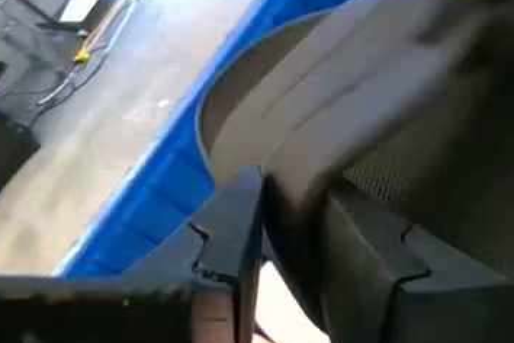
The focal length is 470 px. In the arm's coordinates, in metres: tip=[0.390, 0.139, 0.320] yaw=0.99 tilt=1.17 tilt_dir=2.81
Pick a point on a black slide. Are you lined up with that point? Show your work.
Black slide: pixel (275, 167)
Going straight down, the gripper lands at: (285, 188)
Gap right in the picture: about 0.000 m
Gap up in the picture: about 0.002 m
Picture right, in the arm's axes = (cos(yaw), sin(yaw)) = (cos(0.99), sin(0.99)) = (0.549, 0.836)
Picture up, in the arm's axes = (-sin(yaw), cos(yaw)) = (-0.836, 0.549)
Move = gap right * picture right + gap up * picture up = 0.000 * (0.549, 0.836) + 0.002 * (-0.836, 0.549) = (-0.002, 0.001) m
Goal = tip + move = (0.390, 0.139) + (-0.002, 0.001) = (0.388, 0.140) m
Length of the move = sqrt((-0.002)^2 + 0.001^2) = 0.002 m
Lined up (within 0.02 m)? 0.002 < 0.02, so yes
